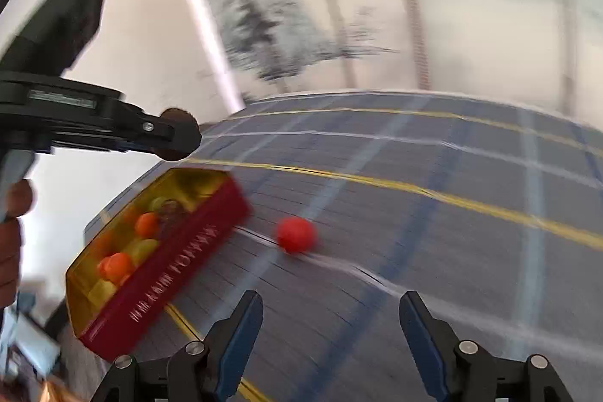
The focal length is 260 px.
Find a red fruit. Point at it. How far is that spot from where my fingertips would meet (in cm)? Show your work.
Where the fingertips would meet: at (332, 300), depth ≈ 12.9 cm
Red fruit: at (295, 236), depth ≈ 20.4 cm
Ahead = object depth − fingertip depth = 20.4 − 12.9 = 7.5 cm
Right of the fingertips ≈ -2.8 cm
Down from the fingertips ≈ -2.9 cm
Distance = √(ahead² + right² + down²) = √(7.5² + (-2.8)² + (-2.9)²) = 8.5 cm
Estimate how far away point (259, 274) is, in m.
0.209
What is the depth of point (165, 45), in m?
1.171
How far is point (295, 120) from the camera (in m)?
0.483
